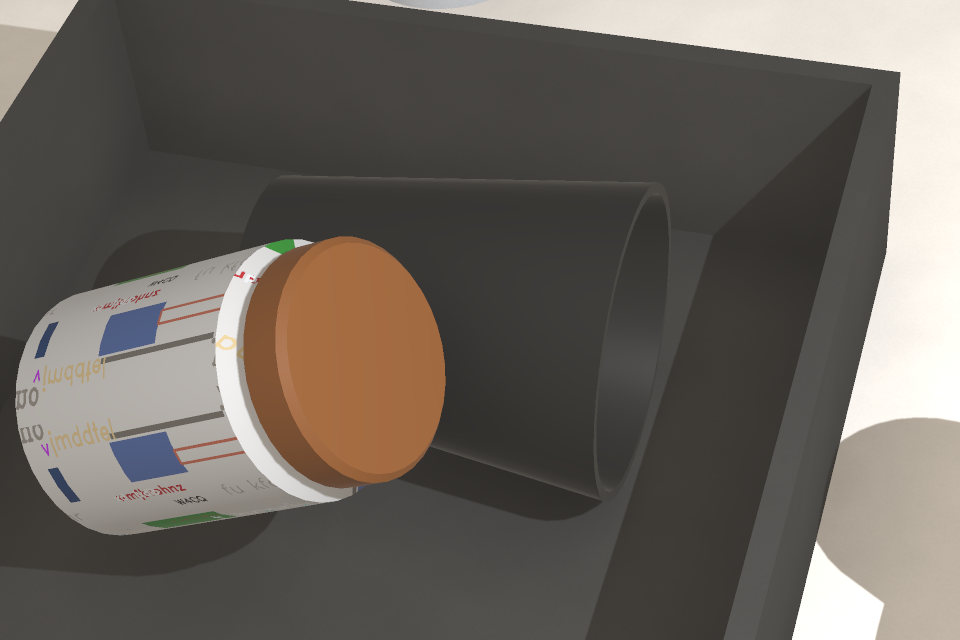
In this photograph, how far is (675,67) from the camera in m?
0.701

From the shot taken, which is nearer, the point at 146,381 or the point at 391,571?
the point at 146,381

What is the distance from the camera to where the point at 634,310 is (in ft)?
2.282

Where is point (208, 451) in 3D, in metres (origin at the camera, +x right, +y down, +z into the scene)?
(-0.068, 0.033, 0.578)

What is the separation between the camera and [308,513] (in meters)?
0.678

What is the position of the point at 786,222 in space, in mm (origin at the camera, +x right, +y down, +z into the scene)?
(97, -31, 734)

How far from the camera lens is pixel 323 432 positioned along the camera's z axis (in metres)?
0.565

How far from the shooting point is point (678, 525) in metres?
0.666

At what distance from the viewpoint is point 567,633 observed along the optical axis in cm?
64.2

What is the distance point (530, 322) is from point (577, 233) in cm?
2.8

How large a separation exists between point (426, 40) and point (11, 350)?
16.1cm

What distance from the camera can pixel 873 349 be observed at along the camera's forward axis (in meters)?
0.712

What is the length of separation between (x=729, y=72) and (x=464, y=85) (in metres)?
0.087

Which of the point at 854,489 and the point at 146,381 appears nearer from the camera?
the point at 146,381

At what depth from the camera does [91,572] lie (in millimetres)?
669

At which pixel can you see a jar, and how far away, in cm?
[231,387], 56.8 cm

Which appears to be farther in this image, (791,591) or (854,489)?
(854,489)

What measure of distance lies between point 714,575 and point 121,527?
0.166 m
